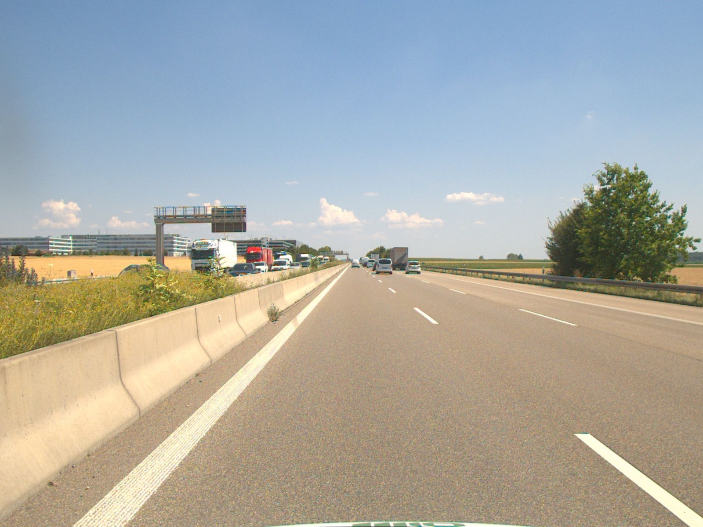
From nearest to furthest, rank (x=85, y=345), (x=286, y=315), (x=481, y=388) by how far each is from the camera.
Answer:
(x=85, y=345) < (x=481, y=388) < (x=286, y=315)

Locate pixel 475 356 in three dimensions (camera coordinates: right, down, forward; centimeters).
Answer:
(204, 146, 1162)

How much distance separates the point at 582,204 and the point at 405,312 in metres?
35.7

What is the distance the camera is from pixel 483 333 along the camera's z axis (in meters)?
15.5

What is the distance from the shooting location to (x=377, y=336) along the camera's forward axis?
14.7 meters

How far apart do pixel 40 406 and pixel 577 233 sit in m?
51.3

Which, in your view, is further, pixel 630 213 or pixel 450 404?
pixel 630 213

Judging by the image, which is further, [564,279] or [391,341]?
[564,279]

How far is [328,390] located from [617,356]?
18.7 feet

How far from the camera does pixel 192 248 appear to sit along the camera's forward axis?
74622mm

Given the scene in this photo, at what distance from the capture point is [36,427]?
501 cm

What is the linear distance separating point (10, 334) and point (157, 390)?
2.70 m

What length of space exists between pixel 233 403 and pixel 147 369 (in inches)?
39.0

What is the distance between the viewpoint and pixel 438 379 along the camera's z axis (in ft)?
30.6

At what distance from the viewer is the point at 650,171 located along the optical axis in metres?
44.5

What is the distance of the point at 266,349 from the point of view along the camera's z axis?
40.6ft

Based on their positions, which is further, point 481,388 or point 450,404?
point 481,388

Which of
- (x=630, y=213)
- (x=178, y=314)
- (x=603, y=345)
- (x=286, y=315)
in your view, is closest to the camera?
(x=178, y=314)

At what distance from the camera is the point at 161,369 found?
814 centimetres

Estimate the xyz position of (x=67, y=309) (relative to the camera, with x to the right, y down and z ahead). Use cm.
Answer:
(-305, 47, 773)

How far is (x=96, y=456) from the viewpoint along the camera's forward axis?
5.56 metres

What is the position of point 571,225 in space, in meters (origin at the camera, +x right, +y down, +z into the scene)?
(16.76, -2.71, 53.47)

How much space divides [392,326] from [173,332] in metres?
8.53
